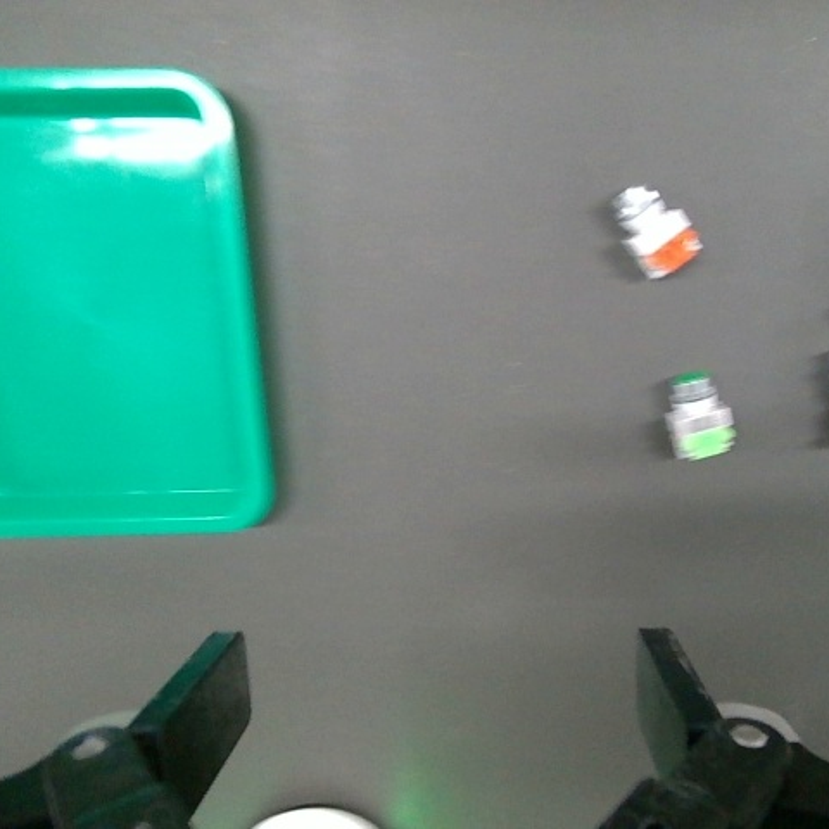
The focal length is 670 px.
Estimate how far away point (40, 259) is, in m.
0.49
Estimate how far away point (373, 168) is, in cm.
48.1
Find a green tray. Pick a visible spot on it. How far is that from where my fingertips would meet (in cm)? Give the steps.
Where the fingertips would meet: pixel (445, 675), depth ≈ 16.4 cm
Green tray: pixel (95, 387), depth ≈ 51.7 cm
Ahead = object depth − fingertip depth = 51.7 − 16.4 = 35.3 cm
Right of the fingertips ≈ -29.4 cm
Down from the fingertips ≈ -8.9 cm
Total distance = √(ahead² + right² + down²) = √(35.3² + (-29.4)² + (-8.9)²) = 46.8 cm
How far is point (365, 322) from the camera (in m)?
0.51
